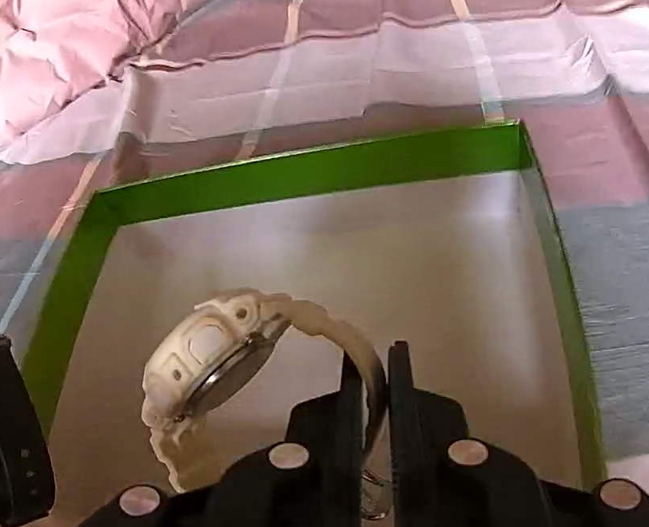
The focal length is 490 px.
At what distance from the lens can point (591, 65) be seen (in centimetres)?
34.3

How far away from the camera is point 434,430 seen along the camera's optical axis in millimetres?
88

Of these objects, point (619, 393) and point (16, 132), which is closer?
point (619, 393)

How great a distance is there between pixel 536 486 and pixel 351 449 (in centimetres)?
3.4

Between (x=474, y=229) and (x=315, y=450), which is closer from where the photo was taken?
(x=315, y=450)

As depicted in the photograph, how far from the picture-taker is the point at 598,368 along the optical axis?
0.217 metres

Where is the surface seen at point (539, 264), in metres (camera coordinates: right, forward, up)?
(0.107, 0.230, -0.001)

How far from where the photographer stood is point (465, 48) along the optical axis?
416 mm

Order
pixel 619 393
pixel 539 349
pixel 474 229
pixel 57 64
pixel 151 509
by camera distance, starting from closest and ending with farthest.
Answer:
pixel 151 509, pixel 619 393, pixel 539 349, pixel 474 229, pixel 57 64

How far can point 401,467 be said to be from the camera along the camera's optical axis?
0.080 meters

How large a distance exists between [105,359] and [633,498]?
0.310 metres

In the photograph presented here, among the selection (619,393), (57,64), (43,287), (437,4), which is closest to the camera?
(619,393)

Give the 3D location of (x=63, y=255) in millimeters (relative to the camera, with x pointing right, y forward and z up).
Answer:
(-162, 275, 3)

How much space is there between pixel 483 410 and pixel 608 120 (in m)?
0.237

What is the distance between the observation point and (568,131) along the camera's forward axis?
0.315 m

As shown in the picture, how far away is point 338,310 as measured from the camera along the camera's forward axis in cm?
28.4

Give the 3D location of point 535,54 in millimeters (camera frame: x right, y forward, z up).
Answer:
(186, 383, 187)

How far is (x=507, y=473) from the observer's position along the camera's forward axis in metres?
0.072

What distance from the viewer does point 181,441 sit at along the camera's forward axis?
12.0 centimetres

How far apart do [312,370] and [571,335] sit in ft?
0.463

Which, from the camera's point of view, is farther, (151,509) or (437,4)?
(437,4)

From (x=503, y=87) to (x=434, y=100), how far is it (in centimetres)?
5.9

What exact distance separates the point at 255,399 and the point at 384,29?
385 millimetres
